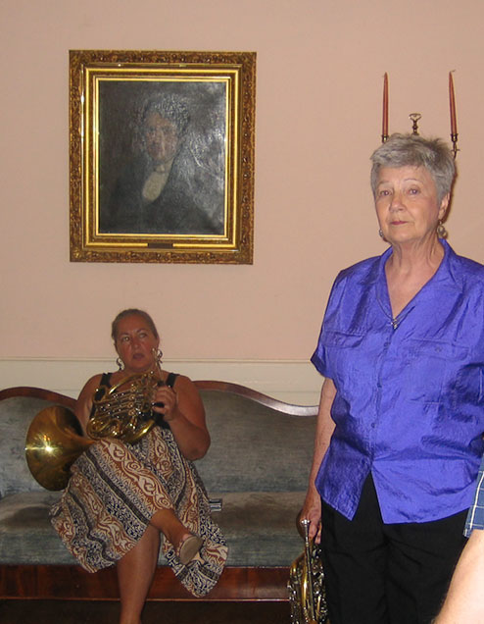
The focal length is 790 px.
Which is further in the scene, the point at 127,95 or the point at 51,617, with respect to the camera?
the point at 127,95

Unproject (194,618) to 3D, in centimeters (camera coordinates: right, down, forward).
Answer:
(-18, 116, 302)

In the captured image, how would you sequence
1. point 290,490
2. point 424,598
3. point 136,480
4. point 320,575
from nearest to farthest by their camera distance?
point 424,598 < point 320,575 < point 136,480 < point 290,490

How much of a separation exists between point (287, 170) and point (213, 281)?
0.61 metres

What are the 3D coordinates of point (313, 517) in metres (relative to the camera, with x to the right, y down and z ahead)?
(0.19, 0.55, 2.11)

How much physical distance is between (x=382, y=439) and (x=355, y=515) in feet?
0.64

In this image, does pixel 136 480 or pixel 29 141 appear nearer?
pixel 136 480

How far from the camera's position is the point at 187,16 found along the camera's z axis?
11.6 ft

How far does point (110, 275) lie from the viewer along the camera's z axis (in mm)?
3641

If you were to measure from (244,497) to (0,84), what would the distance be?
6.96ft

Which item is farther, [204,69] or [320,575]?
[204,69]

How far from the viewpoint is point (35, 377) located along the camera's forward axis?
365 cm

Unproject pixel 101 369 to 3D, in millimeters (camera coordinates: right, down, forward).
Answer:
(-649, 265, 3662)

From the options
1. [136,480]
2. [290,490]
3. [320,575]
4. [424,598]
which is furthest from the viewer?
[290,490]

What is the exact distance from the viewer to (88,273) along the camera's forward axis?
12.0ft

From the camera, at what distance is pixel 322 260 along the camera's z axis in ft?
12.0

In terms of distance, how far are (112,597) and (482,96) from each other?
2.62 metres

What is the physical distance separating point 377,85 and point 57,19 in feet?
4.80

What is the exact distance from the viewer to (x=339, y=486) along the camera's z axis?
6.03 feet

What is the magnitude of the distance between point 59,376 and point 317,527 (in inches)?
74.2

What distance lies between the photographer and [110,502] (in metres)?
2.80

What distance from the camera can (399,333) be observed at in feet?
5.86

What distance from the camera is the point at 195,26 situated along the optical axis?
3527 mm
